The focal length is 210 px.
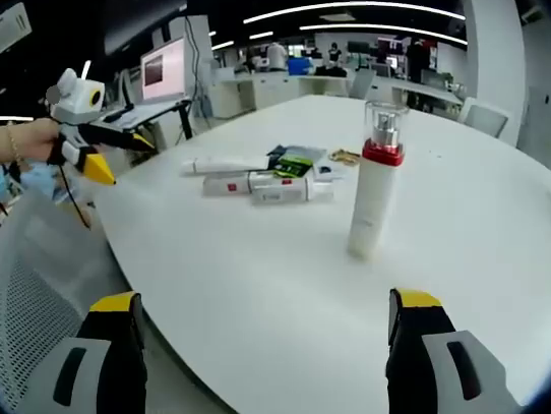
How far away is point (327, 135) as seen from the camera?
55.2cm

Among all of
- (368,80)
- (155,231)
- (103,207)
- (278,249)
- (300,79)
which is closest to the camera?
(278,249)

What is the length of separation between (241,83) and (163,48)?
325.0 centimetres

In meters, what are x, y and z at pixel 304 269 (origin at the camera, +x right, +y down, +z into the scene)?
(0.033, 0.070, 0.234)

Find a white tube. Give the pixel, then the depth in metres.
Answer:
(209, 167), 0.425 metres

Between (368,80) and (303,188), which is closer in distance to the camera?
(303,188)

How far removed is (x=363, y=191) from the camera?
193 mm

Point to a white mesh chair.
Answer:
(19,290)

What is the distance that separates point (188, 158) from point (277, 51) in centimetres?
515.8

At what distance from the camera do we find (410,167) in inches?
15.24

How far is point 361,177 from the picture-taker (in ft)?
0.615

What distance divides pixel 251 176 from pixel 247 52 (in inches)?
230.86

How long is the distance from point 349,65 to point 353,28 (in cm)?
110.1

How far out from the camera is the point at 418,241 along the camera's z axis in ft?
0.786

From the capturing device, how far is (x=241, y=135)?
2.034 ft

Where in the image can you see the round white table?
[472,249]

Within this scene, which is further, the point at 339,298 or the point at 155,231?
the point at 155,231

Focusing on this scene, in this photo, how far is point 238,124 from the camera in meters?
0.724

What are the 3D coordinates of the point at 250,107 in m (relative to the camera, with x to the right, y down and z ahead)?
(-0.455, -1.873, 3.729)

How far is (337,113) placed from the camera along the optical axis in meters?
0.735

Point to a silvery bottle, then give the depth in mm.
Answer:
[289,189], 319 mm
